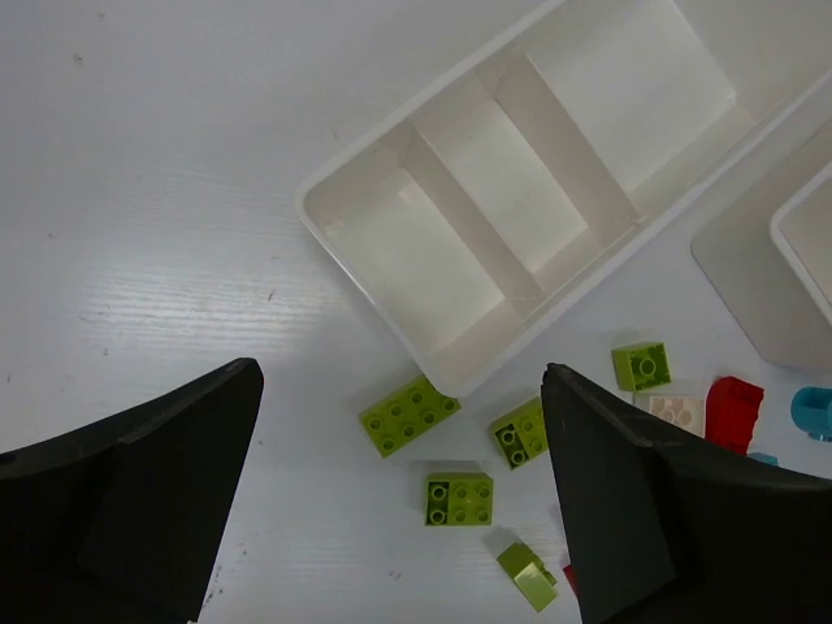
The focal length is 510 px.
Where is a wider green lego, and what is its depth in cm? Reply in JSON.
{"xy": [521, 564], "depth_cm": 34.4}
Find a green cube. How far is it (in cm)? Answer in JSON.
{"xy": [642, 367], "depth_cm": 38.1}
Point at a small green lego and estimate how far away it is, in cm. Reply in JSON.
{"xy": [414, 408], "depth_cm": 33.9}
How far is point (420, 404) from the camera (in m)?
0.340
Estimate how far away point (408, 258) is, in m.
0.360
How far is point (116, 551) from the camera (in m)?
0.080
